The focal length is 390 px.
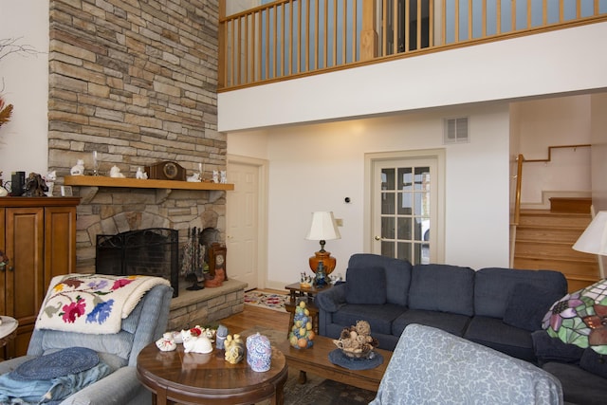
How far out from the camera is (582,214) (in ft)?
18.0

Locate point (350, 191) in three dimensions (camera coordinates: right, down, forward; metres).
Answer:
(0.66, -0.16, 5.49)

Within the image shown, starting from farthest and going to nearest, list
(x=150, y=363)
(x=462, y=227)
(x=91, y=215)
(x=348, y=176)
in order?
(x=348, y=176) → (x=462, y=227) → (x=91, y=215) → (x=150, y=363)

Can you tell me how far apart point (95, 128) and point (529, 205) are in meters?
6.78

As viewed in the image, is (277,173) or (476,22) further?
(277,173)

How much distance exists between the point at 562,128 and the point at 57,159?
24.2 ft

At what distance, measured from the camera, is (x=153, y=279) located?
239 cm

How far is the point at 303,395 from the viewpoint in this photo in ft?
9.20

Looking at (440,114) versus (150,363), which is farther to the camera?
(440,114)

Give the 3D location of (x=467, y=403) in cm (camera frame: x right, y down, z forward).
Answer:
(57, 70, 135)

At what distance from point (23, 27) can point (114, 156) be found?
1271 mm

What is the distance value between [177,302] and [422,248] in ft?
10.0

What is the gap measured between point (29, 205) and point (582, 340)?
3.21 metres

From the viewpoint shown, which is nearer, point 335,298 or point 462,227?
point 335,298

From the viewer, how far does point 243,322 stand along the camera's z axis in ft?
14.9

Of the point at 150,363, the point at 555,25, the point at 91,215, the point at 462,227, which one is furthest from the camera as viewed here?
the point at 462,227

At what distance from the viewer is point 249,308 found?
16.7ft

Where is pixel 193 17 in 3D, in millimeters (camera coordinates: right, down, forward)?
(-1359, -2275, 4781)

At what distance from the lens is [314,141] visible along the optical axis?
5.82 metres

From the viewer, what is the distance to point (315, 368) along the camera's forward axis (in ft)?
8.05

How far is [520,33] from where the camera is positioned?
3125 mm

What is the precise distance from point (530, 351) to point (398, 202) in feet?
9.15

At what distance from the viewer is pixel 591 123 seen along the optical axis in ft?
19.6
